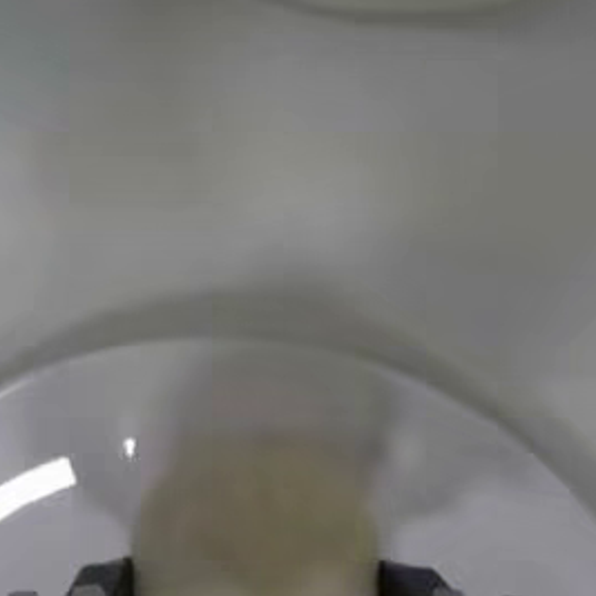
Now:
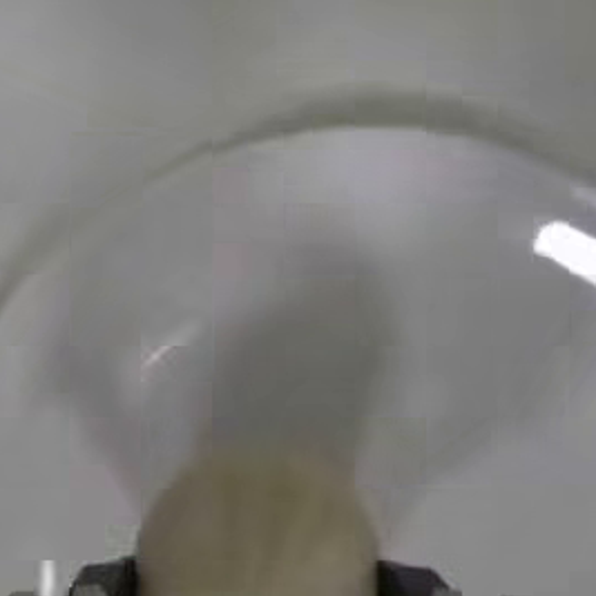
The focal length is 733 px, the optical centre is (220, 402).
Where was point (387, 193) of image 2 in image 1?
[164, 392]
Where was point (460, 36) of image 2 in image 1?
[223, 223]
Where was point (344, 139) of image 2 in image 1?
[110, 349]
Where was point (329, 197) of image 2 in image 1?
[107, 405]
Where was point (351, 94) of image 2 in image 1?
[124, 295]
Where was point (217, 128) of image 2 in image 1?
out of view
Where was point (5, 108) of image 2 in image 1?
out of view
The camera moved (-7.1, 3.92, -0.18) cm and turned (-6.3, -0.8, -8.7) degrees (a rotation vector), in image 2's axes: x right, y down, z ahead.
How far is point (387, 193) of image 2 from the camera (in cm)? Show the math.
Match in image 1: (164, 392)
Lens distortion: small
Without the rotation = (164, 392) rotated by (6.3, 0.8, 8.7) degrees = (182, 304)
Shift in x = 182 - 387 = -205 px
Pixels from centre = 182 - 220 = -38 px
Depth = (focal length * move right - pixels from centre * move ahead) / shift = (733 * (-7.1) - (-38) * (-0.18)) / (-205) = (-5204.3 - 6.84) / (-205) = -5211.14 / (-205) = 25.4 cm
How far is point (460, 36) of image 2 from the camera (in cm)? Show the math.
Match in image 1: (223, 223)
Lens distortion: small
Without the rotation = (223, 223) rotated by (6.3, 0.8, 8.7) degrees = (268, 139)
Shift in x = 268 - 460 = -192 px
Pixels from centre = 268 - 220 = 48 px
Depth = (focal length * move right - pixels from centre * move ahead) / shift = (733 * (-7.1) - 48 * (-0.18)) / (-192) = (-5204.3 - (-8.64)) / (-192) = -5195.66 / (-192) = 27.1 cm
